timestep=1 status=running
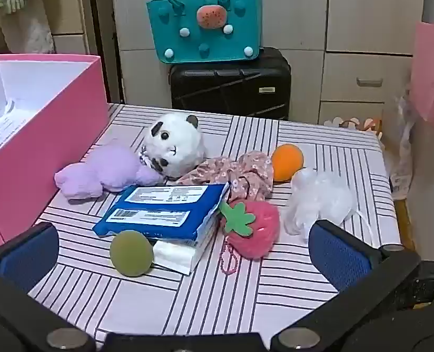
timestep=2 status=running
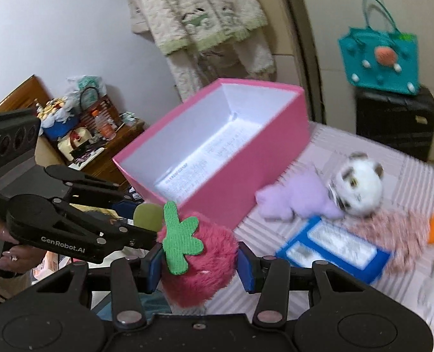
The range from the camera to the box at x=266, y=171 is 348 millimetres.
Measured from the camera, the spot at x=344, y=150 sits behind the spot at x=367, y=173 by 134 millimetres.
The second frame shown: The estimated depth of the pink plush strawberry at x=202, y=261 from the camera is 128 millimetres.
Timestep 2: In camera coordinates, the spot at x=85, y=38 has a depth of 1086 millimetres.
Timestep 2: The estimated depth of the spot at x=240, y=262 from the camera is 126 millimetres.
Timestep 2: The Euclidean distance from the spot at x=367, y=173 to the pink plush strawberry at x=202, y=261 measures 231 millimetres.
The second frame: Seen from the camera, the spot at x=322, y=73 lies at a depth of 980 millimetres.
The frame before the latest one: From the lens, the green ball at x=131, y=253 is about 349 millimetres away.
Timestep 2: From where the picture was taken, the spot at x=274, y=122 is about 322 millimetres away.
